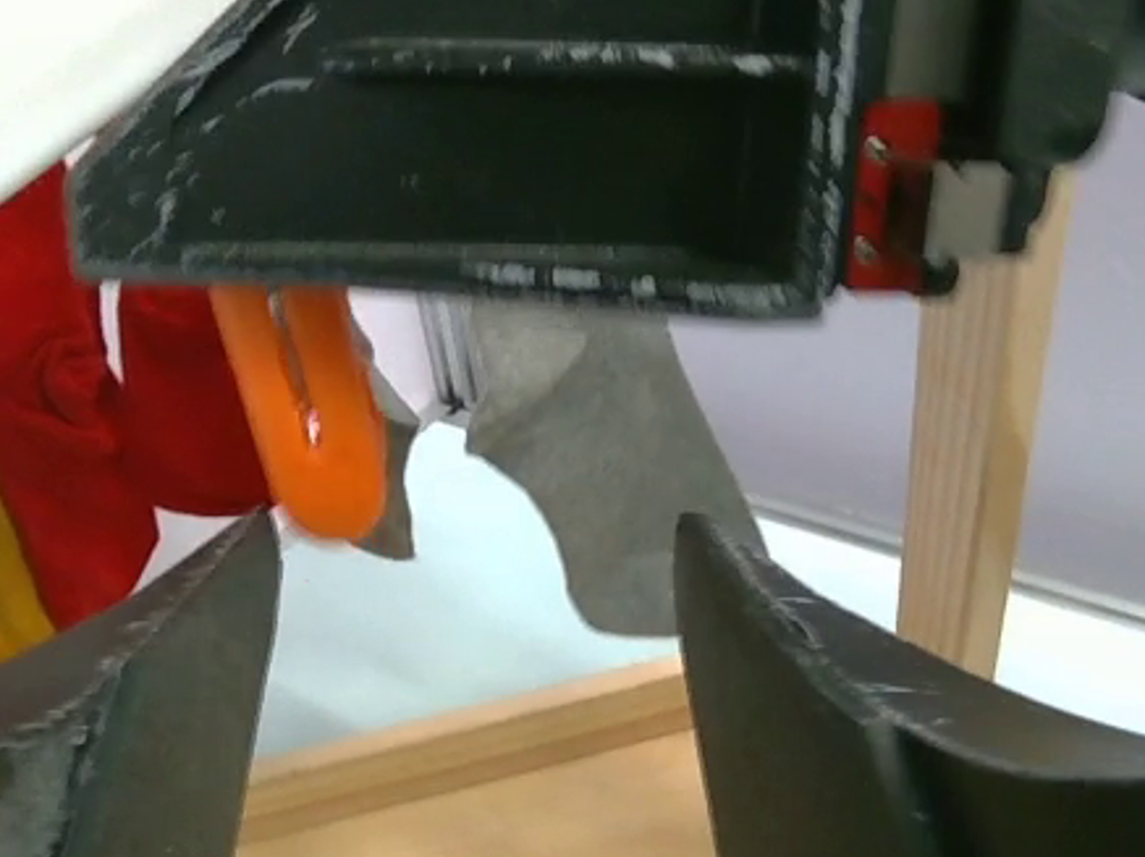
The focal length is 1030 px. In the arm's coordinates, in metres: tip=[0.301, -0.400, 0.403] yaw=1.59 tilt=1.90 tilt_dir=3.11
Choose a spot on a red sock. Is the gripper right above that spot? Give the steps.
Red sock: pixel (43, 386)
Spot straight below the gripper: (473, 541)
Offset right in the picture ≈ -0.193 m
Offset up in the picture ≈ 0.242 m
Picture right, in the arm's axes = (cos(yaw), sin(yaw)) = (cos(1.59), sin(1.59)) = (-0.019, 1.000)
Picture up, in the arm's axes = (-sin(yaw), cos(yaw)) = (-1.000, -0.019)
Move = offset right × picture right + offset up × picture up = -0.193 × (-0.019, 1.000) + 0.242 × (-1.000, -0.019) = (-0.238, -0.198) m
Goal = tip + move = (0.301, -0.400) + (-0.238, -0.198) = (0.063, -0.598) m
Length of the move = √((-0.238)² + (-0.198)²) = 0.310 m
Lined up (within 0.02 m)? 0.310 ≥ 0.02, so no
